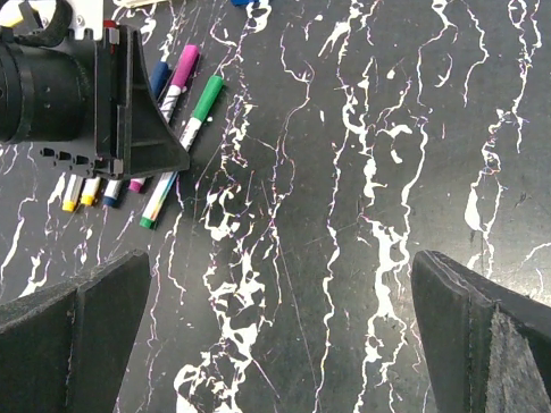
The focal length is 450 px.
At what distance from the camera does point (147, 323) appear?
[A] 346 mm
[B] 179 mm
A
Is point (383, 39) more in the foreground than point (1, 250)?
[A] No
[B] Yes
B
Guess how far point (24, 194) is from the lens.
[A] 453 mm
[B] 253 mm
[C] 811 mm
[D] 142 mm
A
Estimate the camera's range to point (120, 285).
[A] 126 mm
[B] 71 mm
[C] 222 mm
A
How far back from the lens is point (290, 175)?
[A] 336 mm
[B] 208 mm
A
Where along the depth axis is point (286, 219), counting from the camera?
[A] 223 mm
[B] 695 mm
[C] 475 mm
[D] 325 mm
D
